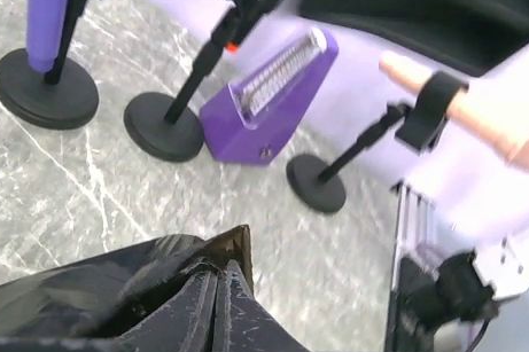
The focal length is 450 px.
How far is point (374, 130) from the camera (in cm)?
60.9
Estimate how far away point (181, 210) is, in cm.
54.1
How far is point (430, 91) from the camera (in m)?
0.536
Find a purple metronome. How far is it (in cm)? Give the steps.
Position in the image: (253, 117)
Opposite edges: (213, 154), (337, 44)
Span in pixels = sqrt((337 - 213)^2 + (154 - 44)^2) = 166 px
Real span: about 20.8 cm
Depth = focal length * real span / span in pixels = 450 * 20.8 / 166 = 56.4 cm
